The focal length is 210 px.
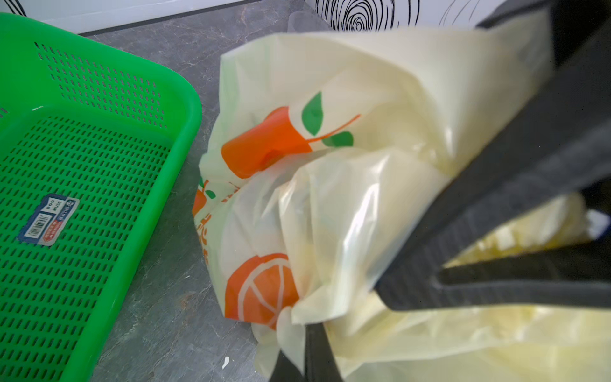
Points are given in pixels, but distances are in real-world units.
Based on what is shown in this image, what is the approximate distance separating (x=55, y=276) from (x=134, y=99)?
0.700ft

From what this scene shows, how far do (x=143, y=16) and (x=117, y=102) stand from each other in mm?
266

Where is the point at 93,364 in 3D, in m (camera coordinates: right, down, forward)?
(-0.158, 0.121, 0.161)

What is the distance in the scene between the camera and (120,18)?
1.341 ft

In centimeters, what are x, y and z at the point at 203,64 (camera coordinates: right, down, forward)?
(-19.4, -23.2, 41.2)

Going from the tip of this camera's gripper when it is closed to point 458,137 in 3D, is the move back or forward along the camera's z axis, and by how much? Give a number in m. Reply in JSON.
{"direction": "back", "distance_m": 0.043}

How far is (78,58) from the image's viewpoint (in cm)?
25.1

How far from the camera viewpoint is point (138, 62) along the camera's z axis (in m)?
0.257

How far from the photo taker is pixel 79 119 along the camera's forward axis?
0.299m

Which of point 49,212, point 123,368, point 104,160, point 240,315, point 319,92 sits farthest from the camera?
point 104,160

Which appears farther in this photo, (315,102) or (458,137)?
(315,102)

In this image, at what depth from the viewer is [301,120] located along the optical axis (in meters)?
0.082

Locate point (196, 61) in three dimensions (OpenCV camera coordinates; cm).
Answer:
(-20.6, -23.6, 40.9)

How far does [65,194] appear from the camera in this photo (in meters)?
0.261

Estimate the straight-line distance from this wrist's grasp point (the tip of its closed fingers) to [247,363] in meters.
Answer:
0.224

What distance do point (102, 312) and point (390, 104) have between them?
23.4cm

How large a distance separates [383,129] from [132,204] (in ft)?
1.076

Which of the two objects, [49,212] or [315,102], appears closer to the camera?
[315,102]

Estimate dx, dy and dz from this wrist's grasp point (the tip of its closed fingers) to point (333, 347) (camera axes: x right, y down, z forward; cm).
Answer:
(1.1, 0.2, -1.8)

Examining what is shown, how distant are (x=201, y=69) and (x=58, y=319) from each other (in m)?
0.392

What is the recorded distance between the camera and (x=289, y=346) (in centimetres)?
6.9

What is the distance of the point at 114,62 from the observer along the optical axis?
0.254 m

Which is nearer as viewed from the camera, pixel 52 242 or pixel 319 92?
pixel 319 92

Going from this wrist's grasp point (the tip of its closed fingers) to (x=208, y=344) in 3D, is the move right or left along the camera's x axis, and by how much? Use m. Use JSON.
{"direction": "left", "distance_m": 0.112}

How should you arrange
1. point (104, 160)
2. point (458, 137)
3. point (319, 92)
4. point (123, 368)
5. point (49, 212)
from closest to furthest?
1. point (458, 137)
2. point (319, 92)
3. point (123, 368)
4. point (49, 212)
5. point (104, 160)

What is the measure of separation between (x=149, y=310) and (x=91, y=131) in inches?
9.62

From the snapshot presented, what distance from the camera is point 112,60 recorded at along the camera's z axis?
0.252 meters
